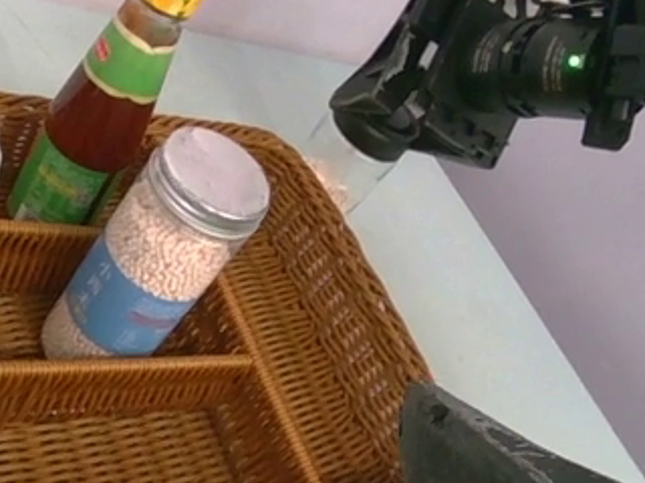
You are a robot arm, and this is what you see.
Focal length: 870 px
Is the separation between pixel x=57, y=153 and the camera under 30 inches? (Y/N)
Y

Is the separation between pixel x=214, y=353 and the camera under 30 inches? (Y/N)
Y

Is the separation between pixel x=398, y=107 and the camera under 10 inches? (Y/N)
N

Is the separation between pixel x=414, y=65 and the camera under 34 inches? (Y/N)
Y

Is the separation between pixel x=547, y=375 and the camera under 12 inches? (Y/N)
N

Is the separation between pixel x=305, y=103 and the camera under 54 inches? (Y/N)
Y

